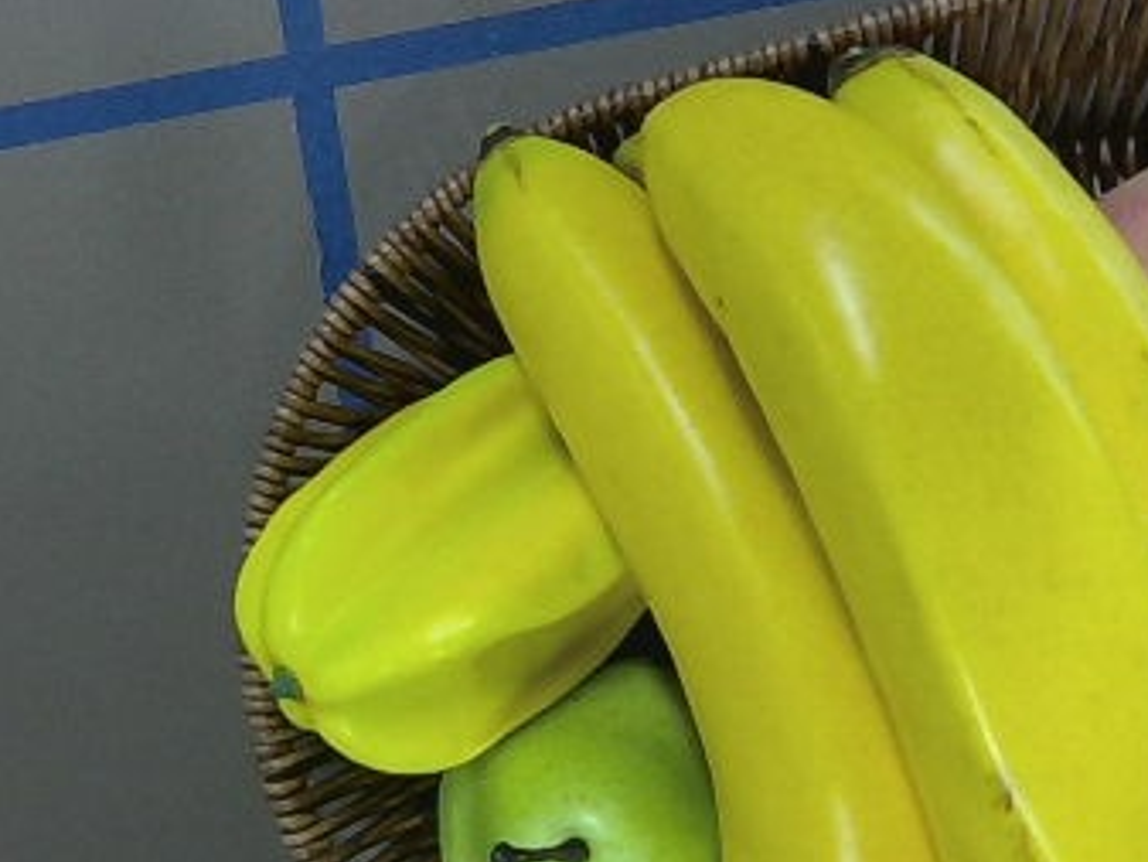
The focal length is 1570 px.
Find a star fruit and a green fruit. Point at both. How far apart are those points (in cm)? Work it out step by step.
Star fruit: at (430, 570), depth ≈ 29.0 cm
Green fruit: at (584, 836), depth ≈ 28.8 cm
Difference in the image plane ≈ 5.6 cm
Depth difference = 29.0 - 28.8 = 0.2 cm
Total distance = √(difference in the image plane² + depth difference²) = √(5.6² + 0.2²) = 5.6 cm
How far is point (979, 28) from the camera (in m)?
0.326
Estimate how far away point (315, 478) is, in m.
0.308
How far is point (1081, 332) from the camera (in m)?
0.257
